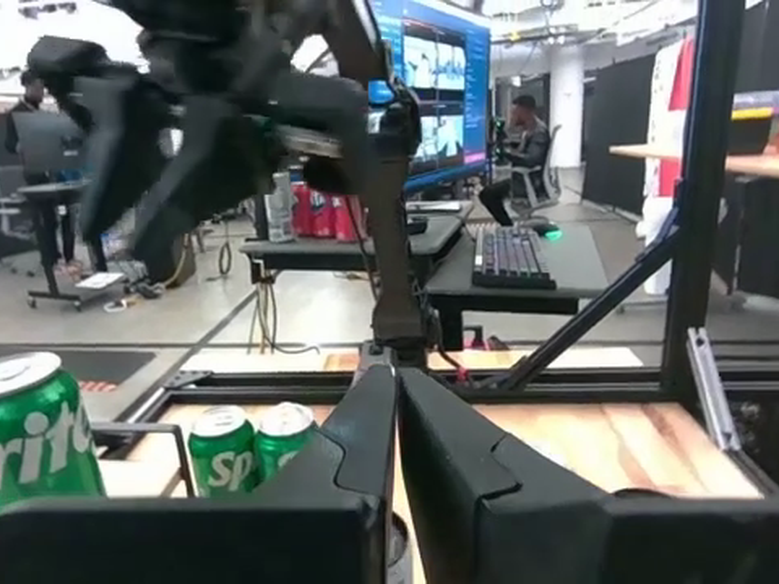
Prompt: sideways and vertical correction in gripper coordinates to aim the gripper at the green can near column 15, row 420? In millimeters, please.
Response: Left: 188mm, down: 102mm

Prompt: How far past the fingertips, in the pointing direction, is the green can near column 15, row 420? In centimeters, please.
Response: 14.2cm

